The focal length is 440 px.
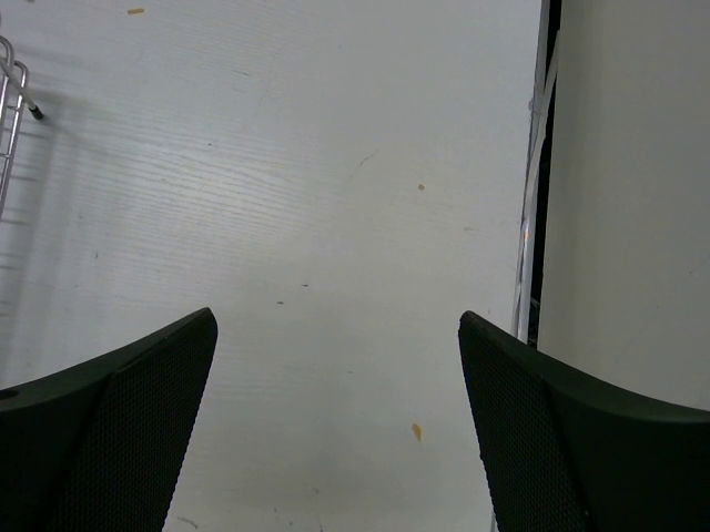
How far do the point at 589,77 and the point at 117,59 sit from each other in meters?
0.380

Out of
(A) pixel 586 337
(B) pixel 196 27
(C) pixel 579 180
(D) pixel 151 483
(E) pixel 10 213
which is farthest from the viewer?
(C) pixel 579 180

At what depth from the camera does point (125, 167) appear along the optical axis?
300 millimetres

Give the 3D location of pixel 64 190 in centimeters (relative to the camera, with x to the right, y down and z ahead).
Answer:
(-19.6, -5.6, 29.0)

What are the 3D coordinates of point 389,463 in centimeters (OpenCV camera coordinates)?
(2.6, 14.6, 33.1)

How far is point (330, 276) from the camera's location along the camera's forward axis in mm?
329

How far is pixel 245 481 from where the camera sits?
30.5 cm

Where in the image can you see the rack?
[13,78]

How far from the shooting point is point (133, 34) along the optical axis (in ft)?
1.005

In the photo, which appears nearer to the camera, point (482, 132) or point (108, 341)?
point (108, 341)

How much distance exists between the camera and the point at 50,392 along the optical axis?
0.076 meters

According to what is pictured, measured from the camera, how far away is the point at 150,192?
11.91 inches

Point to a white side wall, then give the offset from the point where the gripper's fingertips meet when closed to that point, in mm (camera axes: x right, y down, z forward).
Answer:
(632, 166), offset (214, -96, 172)

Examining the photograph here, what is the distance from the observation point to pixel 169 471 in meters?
0.112

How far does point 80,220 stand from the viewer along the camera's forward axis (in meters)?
0.291

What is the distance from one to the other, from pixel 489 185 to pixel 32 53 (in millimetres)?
348

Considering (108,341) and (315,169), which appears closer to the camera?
(108,341)

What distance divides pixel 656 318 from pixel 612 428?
0.924ft

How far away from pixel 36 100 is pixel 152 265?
134mm
